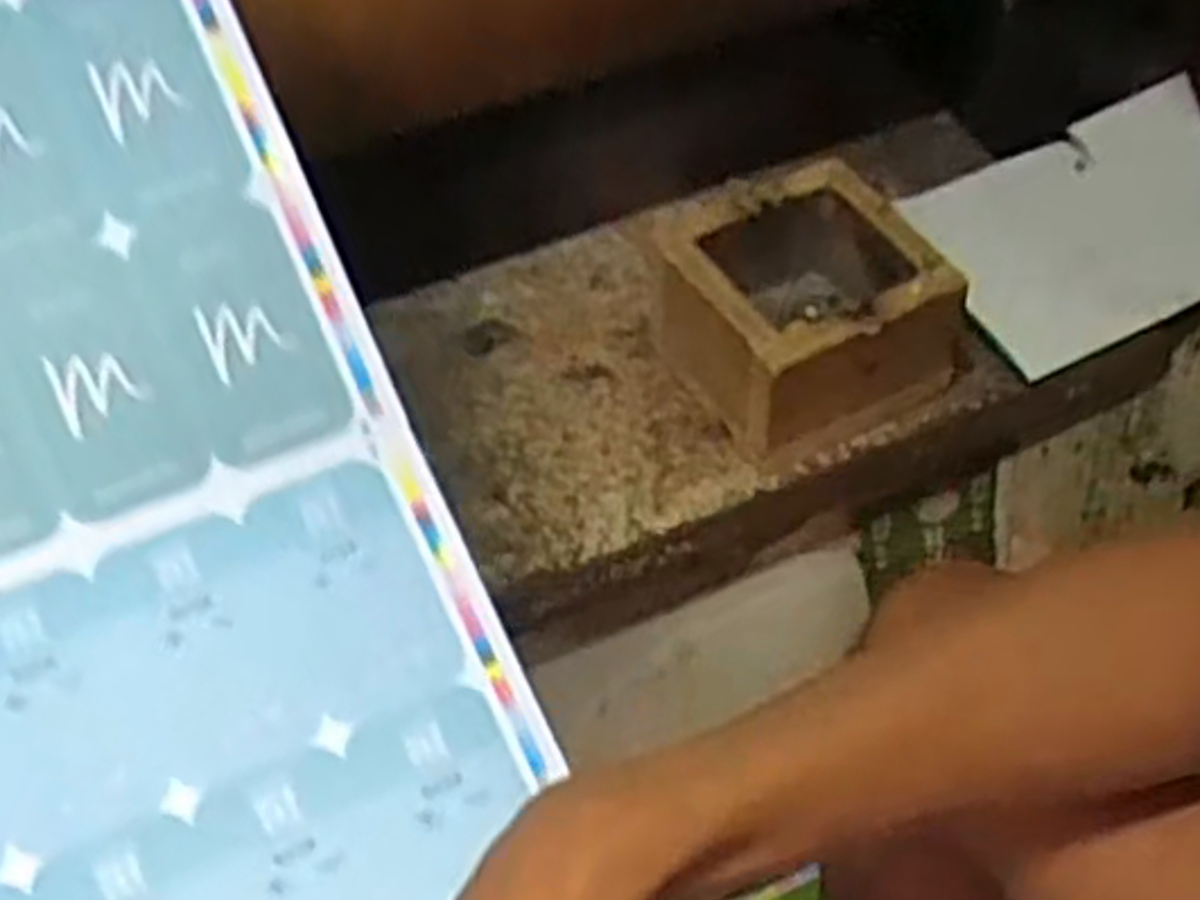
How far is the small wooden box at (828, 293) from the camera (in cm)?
69.9
